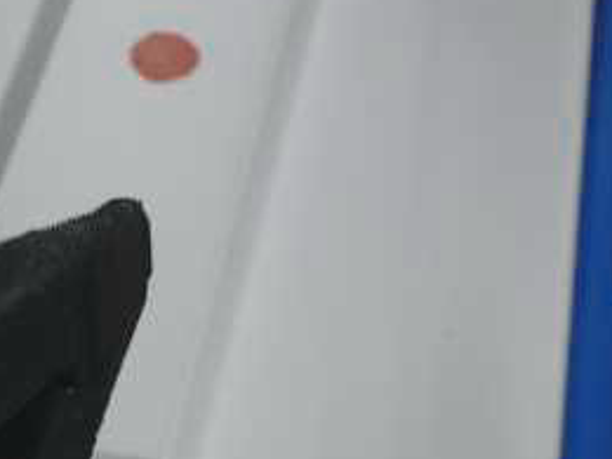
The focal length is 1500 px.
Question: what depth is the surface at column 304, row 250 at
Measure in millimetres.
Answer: 384 millimetres

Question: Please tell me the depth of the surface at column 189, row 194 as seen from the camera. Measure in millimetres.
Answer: 370 millimetres

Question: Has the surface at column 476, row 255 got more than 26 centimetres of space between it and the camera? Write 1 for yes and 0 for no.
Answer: 1

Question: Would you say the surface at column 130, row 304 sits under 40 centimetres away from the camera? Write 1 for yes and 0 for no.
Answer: 1

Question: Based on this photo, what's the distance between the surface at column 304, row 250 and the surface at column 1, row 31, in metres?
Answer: 0.110 metres

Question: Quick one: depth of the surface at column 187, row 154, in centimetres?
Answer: 37.7 centimetres

